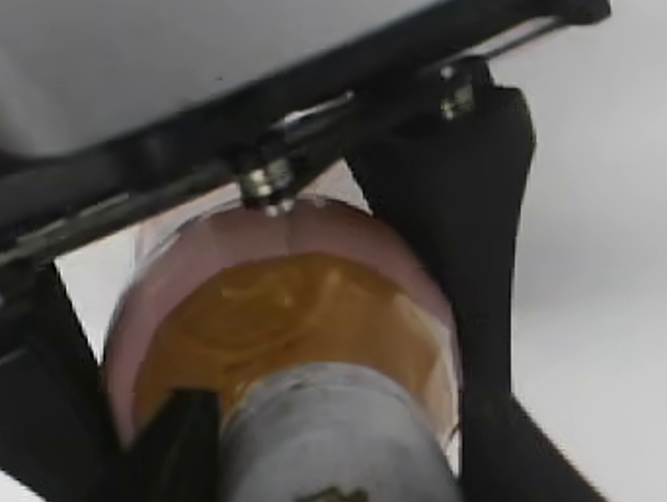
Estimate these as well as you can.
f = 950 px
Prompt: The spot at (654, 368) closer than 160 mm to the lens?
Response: Nope.

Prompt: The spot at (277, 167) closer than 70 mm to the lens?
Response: Nope.

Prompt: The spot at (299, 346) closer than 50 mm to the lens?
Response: Nope.

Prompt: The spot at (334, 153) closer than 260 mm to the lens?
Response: Yep.

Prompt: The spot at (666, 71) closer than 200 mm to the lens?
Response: Nope.

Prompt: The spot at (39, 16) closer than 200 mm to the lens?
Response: Yep.

